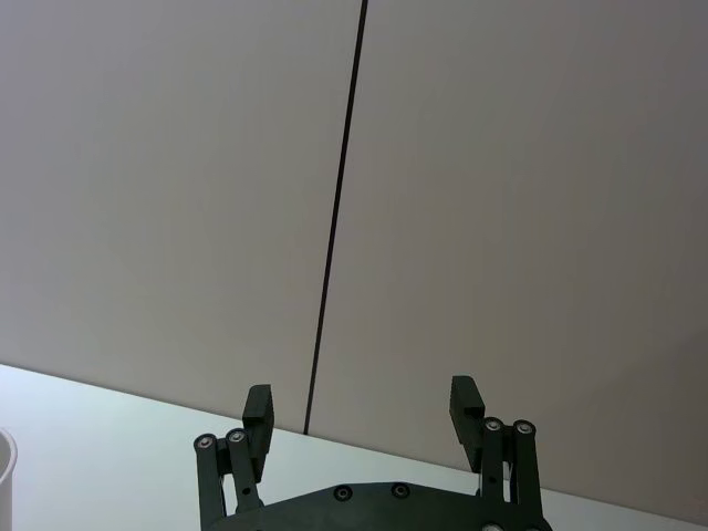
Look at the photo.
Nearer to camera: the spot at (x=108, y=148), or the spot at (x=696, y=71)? The spot at (x=696, y=71) is closest.
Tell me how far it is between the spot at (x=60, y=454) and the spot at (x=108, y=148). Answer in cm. Looks like 26.8cm.
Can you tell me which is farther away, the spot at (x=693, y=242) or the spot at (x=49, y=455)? It would be the spot at (x=49, y=455).
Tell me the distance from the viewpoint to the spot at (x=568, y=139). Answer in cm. It's roughly 30.5cm from the lens.
